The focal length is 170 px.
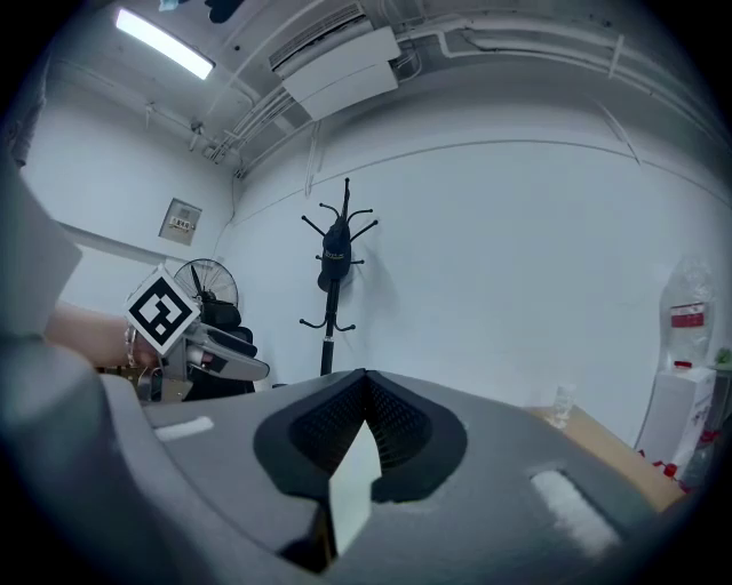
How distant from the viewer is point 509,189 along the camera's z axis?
0.64 m

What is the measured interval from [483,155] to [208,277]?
232.1cm

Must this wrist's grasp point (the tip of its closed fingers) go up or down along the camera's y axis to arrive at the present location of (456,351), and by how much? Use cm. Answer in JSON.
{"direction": "down", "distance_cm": 21.6}

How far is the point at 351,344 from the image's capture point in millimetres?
877

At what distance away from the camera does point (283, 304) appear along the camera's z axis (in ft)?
3.84

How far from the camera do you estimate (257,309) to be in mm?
1316

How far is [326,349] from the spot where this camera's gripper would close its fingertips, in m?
0.68

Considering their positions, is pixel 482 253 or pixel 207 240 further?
pixel 207 240

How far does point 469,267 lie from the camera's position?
68.8 centimetres

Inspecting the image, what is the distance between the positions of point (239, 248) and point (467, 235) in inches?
84.80

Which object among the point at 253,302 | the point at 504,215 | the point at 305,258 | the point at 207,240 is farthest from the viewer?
the point at 207,240

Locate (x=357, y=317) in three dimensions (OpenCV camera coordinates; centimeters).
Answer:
(-4.7, 15.5, 89.1)

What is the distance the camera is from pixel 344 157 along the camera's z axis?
3.918 feet

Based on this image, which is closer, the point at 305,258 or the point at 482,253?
the point at 482,253

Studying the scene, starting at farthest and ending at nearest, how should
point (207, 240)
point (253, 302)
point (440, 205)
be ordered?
point (207, 240), point (253, 302), point (440, 205)

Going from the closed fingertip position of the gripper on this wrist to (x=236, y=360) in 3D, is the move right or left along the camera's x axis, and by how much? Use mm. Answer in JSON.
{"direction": "left", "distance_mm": 152}

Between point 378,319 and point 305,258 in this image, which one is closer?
point 378,319

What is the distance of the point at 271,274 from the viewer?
4.255 feet

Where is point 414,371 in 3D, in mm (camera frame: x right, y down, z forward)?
(216, 379, 713)

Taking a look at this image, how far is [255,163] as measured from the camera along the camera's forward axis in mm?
1861

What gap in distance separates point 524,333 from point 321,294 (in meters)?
1.03

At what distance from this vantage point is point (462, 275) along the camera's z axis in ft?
2.28

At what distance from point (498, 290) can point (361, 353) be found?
0.69 m

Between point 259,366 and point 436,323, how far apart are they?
686mm

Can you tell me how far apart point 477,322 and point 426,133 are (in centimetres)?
122.2

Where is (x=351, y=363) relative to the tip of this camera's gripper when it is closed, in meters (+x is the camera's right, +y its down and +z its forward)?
(-0.070, 0.348, 0.751)

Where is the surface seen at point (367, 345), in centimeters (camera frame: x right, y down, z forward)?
(0.7, 29.2, 83.8)
